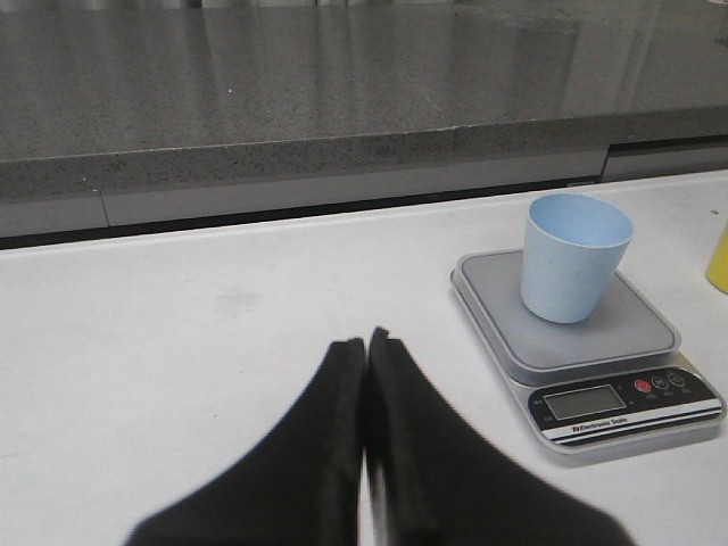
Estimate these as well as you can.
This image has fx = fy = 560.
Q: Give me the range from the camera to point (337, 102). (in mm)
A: It's about 663 mm away.
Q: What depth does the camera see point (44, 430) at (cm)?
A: It's roughly 39.5 cm from the lens.
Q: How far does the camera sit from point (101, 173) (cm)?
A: I'd say 54.6 cm.
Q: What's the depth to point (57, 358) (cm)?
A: Somewhere near 45.0 cm.
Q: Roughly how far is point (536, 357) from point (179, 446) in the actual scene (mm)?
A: Just about 262 mm.
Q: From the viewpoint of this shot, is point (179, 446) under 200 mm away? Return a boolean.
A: false
